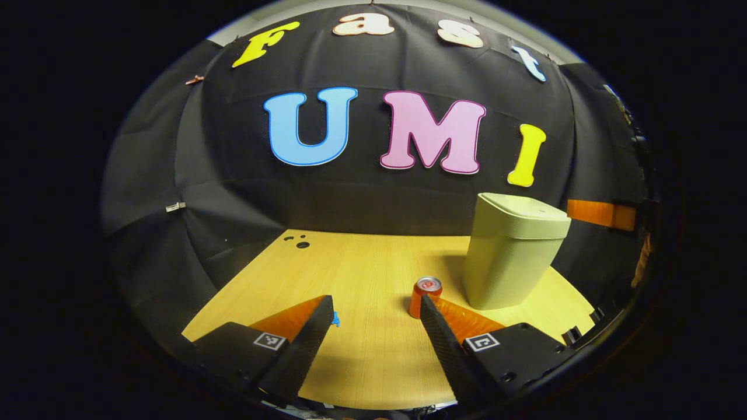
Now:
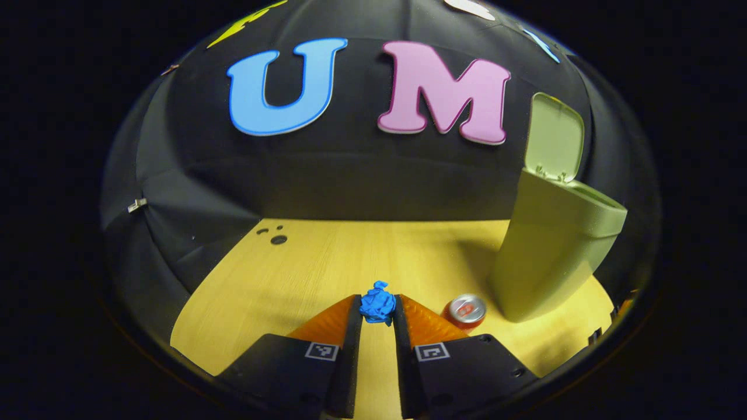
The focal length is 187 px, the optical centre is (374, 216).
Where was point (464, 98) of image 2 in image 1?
[444, 138]
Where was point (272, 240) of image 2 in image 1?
[297, 245]
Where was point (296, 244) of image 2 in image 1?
[315, 250]
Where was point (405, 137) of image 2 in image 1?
[400, 172]
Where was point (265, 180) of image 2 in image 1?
[294, 199]
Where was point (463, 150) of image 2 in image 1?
[444, 180]
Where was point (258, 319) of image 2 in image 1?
[287, 296]
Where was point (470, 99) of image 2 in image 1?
[449, 139]
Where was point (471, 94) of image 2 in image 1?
[450, 135]
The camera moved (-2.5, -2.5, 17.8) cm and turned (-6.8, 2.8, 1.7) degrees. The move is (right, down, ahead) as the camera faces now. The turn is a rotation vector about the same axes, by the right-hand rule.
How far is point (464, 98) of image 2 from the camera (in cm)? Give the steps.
Match in image 1: (444, 138)
Lens distortion: too large to triangulate
Depth ≈ 33.8 cm
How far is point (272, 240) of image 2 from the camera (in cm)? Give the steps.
Match in image 1: (297, 245)
Lens distortion: too large to triangulate
Depth ≈ 51.2 cm
